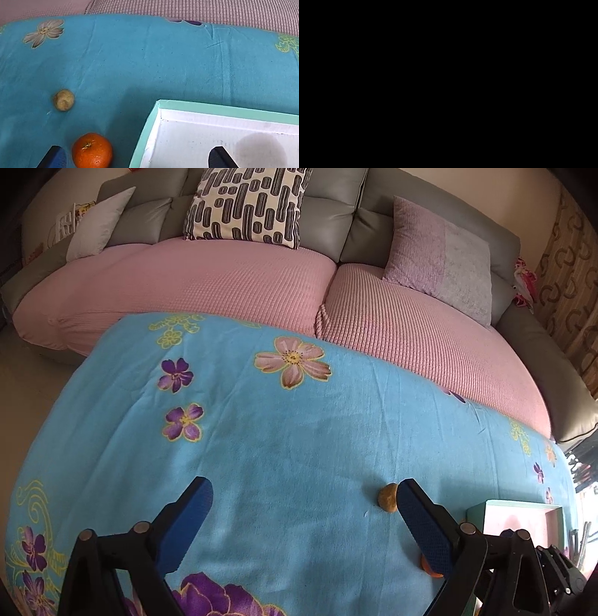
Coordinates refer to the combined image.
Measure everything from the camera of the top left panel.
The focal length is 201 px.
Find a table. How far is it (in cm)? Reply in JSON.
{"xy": [169, 66], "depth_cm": 24.6}
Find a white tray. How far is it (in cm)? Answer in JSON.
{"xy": [153, 131], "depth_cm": 18.5}
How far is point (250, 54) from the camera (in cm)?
24.0
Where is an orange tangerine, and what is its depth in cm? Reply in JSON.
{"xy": [92, 153], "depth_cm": 16.4}
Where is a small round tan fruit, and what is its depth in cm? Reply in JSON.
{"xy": [64, 99], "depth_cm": 21.8}
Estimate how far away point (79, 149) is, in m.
0.166
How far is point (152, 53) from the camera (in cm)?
26.3
